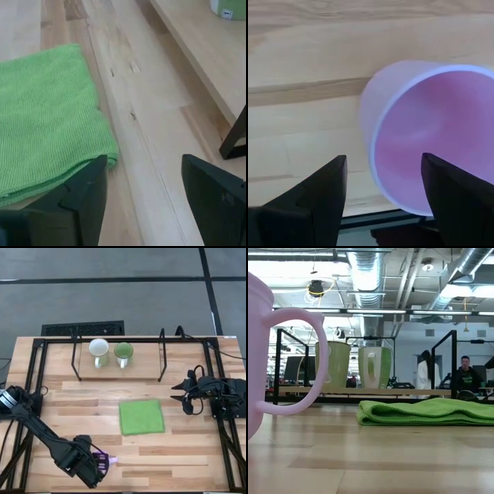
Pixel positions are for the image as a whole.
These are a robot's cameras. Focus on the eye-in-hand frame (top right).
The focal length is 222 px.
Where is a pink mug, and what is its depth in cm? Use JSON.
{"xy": [450, 139], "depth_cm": 18.6}
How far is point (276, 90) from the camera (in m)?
0.188
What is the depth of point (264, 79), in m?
0.183
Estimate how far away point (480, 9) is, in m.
0.189
